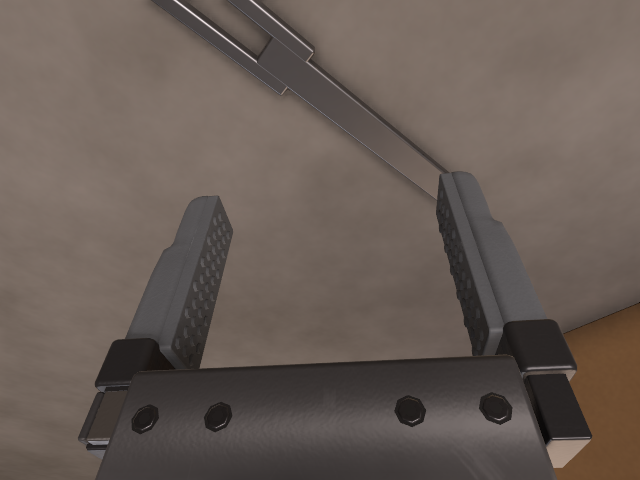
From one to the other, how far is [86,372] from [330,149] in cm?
50.3

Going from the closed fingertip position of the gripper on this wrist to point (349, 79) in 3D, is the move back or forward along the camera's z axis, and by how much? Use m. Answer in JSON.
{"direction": "forward", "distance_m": 0.121}

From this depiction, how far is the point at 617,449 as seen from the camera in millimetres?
369

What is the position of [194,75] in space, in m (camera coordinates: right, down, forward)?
(-0.080, -0.104, 0.251)

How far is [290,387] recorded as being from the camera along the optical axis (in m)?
0.068

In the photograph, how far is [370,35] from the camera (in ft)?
0.759

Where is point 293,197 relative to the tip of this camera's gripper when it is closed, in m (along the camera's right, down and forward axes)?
(-0.024, -0.023, 0.191)

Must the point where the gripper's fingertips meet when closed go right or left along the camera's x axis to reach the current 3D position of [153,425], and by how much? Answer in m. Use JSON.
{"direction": "left", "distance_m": 0.031}

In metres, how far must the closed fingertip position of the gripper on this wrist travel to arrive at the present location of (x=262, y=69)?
0.147

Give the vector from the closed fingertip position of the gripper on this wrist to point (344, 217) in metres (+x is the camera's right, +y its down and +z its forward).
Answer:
(0.018, -0.007, 0.205)

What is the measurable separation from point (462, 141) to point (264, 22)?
0.154m

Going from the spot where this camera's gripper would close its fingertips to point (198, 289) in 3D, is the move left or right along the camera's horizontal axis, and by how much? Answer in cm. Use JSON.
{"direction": "left", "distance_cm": 3.5}

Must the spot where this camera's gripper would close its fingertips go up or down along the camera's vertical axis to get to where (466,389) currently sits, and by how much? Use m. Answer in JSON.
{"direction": "down", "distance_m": 0.036}

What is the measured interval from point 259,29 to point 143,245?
226mm

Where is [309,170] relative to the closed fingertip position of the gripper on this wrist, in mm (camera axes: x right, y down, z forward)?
(-11, -41, 172)

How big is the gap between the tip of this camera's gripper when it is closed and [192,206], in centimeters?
4.3

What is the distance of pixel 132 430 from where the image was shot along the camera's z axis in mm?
66

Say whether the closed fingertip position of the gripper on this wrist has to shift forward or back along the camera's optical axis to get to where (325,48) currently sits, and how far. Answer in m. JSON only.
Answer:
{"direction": "forward", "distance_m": 0.107}

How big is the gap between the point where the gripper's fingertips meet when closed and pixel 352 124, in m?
0.150

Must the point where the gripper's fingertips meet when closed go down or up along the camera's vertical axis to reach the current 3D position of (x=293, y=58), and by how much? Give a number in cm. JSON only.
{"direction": "up", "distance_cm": 9.5}
